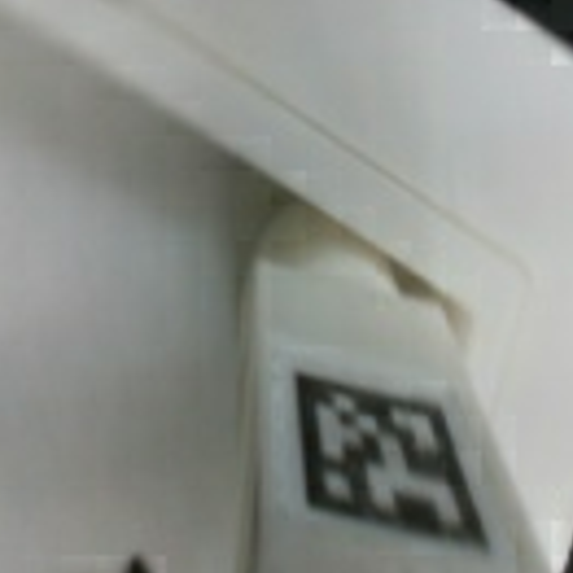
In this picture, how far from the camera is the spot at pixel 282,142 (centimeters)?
The camera is 11.0 centimeters from the spot at pixel 282,142.

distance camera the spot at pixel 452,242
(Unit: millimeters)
It's about 115 millimeters away.

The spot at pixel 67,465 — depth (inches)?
Approximately 5.7 inches.

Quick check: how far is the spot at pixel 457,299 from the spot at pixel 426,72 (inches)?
Best guess: 0.9 inches.

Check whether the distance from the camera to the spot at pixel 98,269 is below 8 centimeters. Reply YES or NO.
NO

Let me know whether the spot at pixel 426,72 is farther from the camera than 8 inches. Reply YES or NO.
NO

